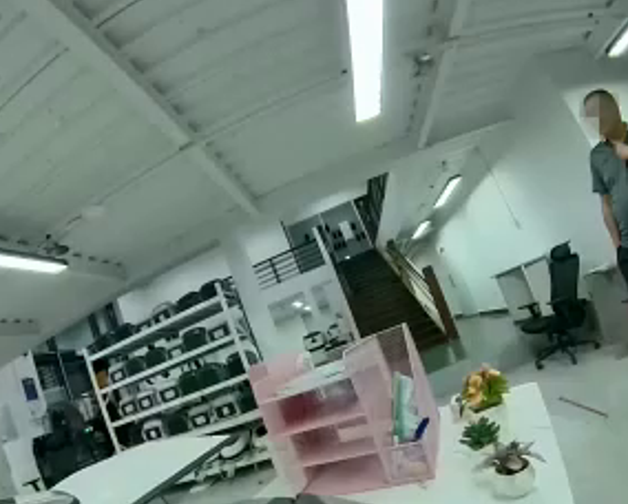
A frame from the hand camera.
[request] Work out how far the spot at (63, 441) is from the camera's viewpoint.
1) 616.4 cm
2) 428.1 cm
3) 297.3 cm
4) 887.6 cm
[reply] 3
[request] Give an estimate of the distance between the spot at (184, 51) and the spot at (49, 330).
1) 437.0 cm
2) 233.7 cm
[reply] 1
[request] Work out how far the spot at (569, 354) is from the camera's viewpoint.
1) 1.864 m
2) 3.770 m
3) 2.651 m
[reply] 3
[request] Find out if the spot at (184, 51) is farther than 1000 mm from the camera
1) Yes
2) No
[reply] 1
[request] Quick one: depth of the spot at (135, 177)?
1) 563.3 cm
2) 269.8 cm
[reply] 2
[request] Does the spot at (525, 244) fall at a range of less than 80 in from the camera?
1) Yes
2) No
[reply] 2
